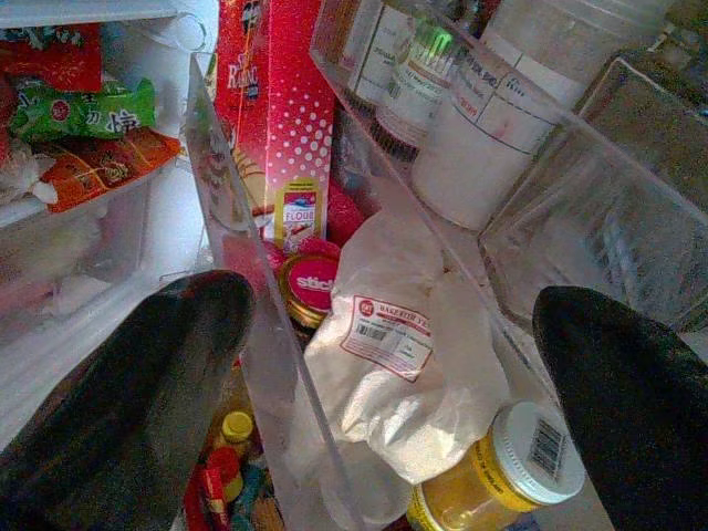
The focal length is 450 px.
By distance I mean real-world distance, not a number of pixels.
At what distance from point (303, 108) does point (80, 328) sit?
496 millimetres

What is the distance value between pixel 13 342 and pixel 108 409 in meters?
0.725

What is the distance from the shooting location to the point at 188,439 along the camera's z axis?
7.5 cm

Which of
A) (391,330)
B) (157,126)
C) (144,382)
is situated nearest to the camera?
(144,382)

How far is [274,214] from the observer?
0.483 metres

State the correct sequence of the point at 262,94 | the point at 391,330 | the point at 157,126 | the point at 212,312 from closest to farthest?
the point at 212,312 < the point at 391,330 < the point at 262,94 < the point at 157,126

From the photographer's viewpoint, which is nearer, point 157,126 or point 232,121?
point 232,121

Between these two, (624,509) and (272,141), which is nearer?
(624,509)

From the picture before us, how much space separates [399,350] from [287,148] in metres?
0.253

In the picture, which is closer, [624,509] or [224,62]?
[624,509]

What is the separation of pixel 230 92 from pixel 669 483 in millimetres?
501

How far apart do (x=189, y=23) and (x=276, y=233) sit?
11.88 inches

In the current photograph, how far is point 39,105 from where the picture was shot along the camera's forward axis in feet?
1.591

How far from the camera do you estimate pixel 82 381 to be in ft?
0.199

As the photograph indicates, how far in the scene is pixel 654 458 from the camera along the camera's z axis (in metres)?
0.066

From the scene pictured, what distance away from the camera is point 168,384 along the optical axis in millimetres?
65

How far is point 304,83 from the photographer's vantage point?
43.8 cm

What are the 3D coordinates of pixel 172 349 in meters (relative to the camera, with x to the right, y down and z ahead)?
(-0.027, 0.013, 0.067)

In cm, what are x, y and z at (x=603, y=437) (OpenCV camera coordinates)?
(4.3, 3.1, 7.8)

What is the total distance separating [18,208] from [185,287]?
0.572 meters

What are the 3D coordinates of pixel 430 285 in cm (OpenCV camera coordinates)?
(5.5, 1.8, 32.3)

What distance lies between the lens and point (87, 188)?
547 mm

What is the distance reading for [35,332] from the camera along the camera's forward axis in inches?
25.32
